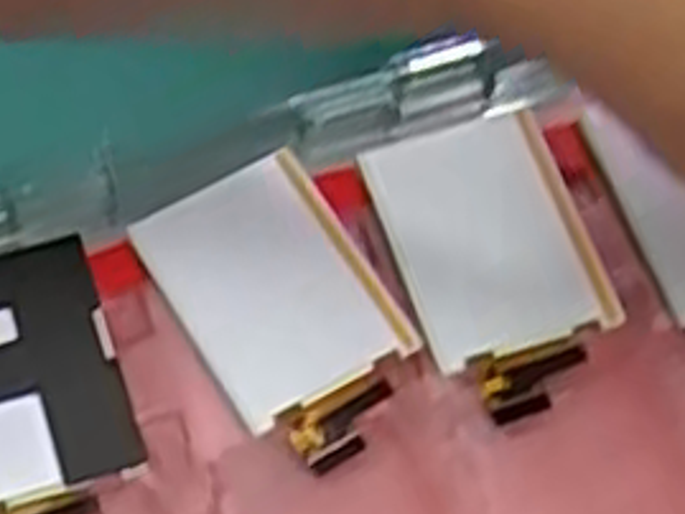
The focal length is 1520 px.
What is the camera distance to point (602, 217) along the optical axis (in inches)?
11.34

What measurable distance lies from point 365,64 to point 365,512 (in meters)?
0.09

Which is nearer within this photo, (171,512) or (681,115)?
(681,115)

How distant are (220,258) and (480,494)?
6.3 centimetres

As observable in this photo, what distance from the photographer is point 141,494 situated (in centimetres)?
25.7

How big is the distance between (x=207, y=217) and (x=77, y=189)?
0.096 ft

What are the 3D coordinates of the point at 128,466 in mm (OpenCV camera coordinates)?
(-36, 36, 255)

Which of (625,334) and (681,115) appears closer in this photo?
(681,115)

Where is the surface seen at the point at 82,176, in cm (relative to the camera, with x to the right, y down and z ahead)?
(-5.0, -1.5, 28.9)

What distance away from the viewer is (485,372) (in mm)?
269

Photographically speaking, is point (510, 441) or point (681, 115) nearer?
point (681, 115)

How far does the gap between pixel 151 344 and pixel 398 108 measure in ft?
0.24

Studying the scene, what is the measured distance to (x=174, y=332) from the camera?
27.4cm

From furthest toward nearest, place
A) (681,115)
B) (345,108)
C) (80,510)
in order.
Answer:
(345,108) → (80,510) → (681,115)

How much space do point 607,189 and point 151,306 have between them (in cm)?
8.7

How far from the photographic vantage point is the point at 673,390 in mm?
271

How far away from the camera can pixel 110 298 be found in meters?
0.27

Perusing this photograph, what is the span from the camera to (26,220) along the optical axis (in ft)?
0.95

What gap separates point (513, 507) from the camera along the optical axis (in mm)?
262

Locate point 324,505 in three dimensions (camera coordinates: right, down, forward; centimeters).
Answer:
(-0.3, 4.3, 26.1)

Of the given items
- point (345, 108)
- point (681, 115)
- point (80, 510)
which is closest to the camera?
point (681, 115)

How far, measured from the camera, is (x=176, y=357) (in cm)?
27.1
